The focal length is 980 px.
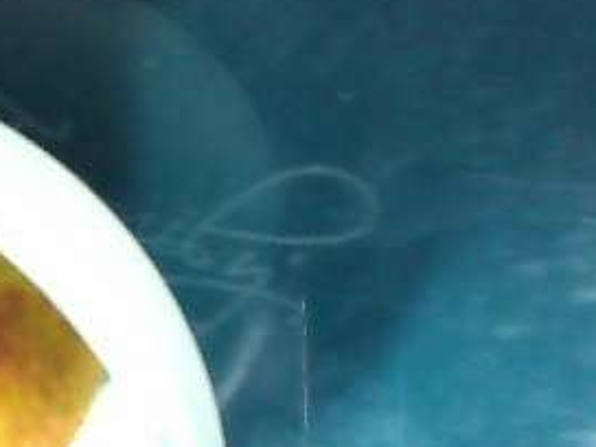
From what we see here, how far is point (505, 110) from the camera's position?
0.153 metres

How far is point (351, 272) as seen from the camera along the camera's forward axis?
16.0 cm

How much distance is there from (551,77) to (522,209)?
20 mm

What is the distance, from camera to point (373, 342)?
0.164m

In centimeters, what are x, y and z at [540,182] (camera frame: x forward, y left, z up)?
(15.6, -3.7, 0.6)

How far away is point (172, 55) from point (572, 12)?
2.33 inches

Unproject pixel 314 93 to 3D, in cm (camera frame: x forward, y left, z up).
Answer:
(15.2, -0.2, 2.0)

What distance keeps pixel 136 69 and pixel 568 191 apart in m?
0.069

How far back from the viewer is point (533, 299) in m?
0.162

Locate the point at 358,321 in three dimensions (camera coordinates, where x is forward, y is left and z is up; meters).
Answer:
(0.163, -0.010, -0.016)

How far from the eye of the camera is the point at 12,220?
90 mm

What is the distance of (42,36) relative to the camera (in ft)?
0.491

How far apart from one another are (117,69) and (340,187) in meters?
0.039

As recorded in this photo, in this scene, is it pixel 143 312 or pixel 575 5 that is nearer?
pixel 143 312

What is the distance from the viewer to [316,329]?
16.3 cm

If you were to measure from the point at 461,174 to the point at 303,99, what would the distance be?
2.7cm

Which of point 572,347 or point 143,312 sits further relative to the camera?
point 572,347

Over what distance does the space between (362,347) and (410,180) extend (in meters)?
0.029

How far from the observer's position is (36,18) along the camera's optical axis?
0.488 ft

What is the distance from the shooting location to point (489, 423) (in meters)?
0.168
